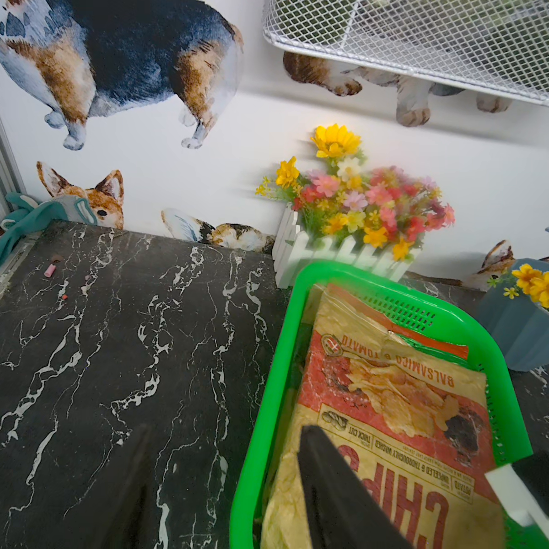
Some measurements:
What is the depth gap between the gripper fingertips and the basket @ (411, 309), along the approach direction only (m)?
Approx. 0.301m

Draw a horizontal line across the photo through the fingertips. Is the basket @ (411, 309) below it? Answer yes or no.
No

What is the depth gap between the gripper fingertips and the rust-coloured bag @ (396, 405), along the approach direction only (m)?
Approx. 0.166m

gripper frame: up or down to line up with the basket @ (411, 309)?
Down

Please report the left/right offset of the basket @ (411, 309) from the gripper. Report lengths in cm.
25.8cm to the right

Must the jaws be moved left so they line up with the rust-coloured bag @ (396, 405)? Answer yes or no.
No

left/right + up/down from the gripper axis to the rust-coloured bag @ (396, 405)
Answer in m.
0.177m to the right / 0.180m down

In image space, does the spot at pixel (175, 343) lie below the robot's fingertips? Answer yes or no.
No

